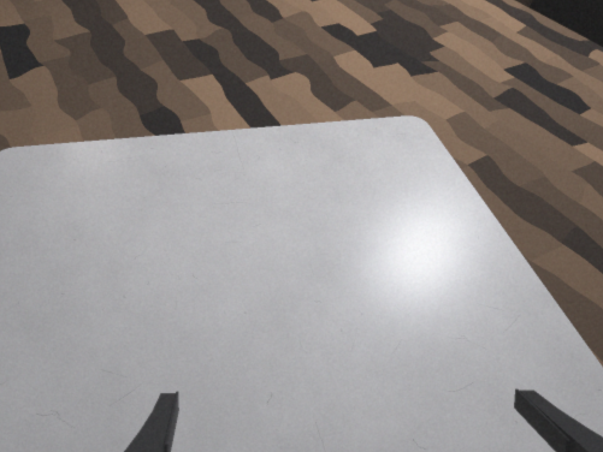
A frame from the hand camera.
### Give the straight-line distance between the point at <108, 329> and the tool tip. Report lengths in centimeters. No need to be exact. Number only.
24

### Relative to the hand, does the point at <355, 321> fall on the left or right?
right

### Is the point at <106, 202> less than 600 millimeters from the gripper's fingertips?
Yes

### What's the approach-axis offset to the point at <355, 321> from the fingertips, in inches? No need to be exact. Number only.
8

